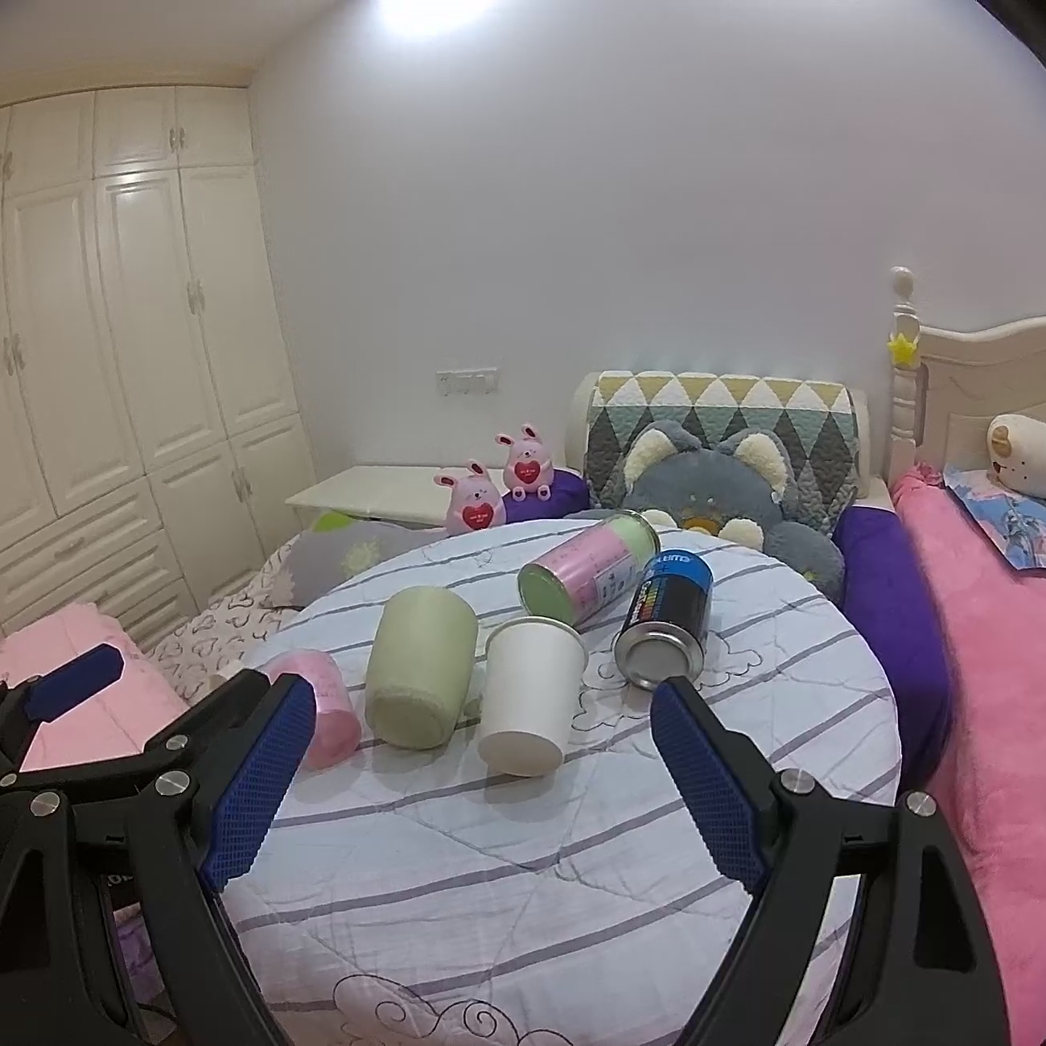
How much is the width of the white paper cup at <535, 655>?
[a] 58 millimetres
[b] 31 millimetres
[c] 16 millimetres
a
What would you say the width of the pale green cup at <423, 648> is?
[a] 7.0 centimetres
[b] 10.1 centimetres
a
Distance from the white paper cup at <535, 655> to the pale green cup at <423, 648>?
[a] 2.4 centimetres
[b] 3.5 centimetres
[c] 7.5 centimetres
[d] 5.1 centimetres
c
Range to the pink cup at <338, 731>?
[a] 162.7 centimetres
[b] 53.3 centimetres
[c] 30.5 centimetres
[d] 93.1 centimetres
c
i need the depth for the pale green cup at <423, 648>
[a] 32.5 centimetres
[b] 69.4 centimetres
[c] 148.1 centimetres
a
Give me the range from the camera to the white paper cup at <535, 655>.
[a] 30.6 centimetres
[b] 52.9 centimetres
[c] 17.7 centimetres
a
